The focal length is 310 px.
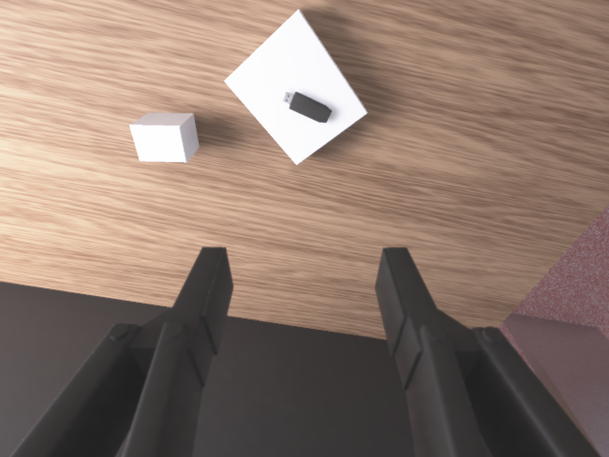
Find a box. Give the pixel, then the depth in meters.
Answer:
(292, 73), 0.235 meters

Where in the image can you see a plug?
(307, 107)

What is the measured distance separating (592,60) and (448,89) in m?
0.109

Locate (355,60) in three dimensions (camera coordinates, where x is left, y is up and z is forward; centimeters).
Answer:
(-4.1, 13.6, 24.8)

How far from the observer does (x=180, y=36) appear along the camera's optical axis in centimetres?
23.9

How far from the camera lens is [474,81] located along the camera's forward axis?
257 mm

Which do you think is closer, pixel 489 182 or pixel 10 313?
pixel 489 182

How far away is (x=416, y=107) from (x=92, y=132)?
0.969 feet

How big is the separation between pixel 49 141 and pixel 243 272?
236 mm

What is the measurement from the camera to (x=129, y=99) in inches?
10.50

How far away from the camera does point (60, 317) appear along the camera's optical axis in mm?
380

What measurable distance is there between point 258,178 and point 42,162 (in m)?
0.214

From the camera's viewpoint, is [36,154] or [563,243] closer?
[36,154]

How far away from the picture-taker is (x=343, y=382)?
395mm

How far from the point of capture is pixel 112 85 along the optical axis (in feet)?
0.853

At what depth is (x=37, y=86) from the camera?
0.261m

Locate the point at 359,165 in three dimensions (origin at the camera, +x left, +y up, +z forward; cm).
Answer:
(-5.3, 6.2, 30.2)

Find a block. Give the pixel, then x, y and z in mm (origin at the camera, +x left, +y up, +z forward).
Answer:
(165, 137), at (113, 74, 248)

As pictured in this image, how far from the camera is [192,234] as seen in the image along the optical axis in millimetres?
353
